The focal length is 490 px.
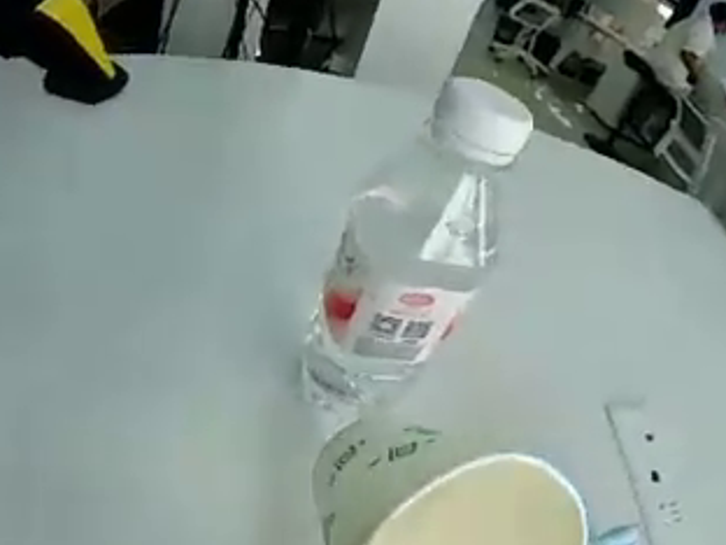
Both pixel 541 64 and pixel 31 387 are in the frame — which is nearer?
pixel 31 387

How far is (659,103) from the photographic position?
9.117ft

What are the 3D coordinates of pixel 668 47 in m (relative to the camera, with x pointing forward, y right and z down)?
(2.595, 2.012, -1.593)

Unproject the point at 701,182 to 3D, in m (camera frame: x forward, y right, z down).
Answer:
(0.897, 0.740, -0.233)

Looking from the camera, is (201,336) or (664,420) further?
(664,420)

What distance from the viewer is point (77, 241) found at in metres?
0.292

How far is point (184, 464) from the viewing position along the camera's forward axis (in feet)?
0.700

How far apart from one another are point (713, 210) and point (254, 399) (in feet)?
3.309

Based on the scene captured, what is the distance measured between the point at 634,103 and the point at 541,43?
4.853 ft

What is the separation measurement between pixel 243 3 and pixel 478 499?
172.0 cm

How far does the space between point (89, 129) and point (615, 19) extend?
5.268 m

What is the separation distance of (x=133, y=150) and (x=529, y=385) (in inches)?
14.12

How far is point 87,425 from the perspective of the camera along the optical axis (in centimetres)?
21.0

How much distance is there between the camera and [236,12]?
59.46 inches

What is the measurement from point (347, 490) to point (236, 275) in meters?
0.208

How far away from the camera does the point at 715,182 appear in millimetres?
852

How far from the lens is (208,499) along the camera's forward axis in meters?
0.205

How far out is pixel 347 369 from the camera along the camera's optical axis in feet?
0.712

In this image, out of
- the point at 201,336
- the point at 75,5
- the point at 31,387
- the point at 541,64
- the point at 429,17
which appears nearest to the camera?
the point at 75,5

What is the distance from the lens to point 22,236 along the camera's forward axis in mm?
281

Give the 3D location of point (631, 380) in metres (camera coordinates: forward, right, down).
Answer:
(0.362, 0.225, 0.080)

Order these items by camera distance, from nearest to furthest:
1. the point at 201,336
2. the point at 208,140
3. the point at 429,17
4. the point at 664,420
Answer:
the point at 201,336
the point at 664,420
the point at 208,140
the point at 429,17

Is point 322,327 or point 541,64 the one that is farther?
point 541,64
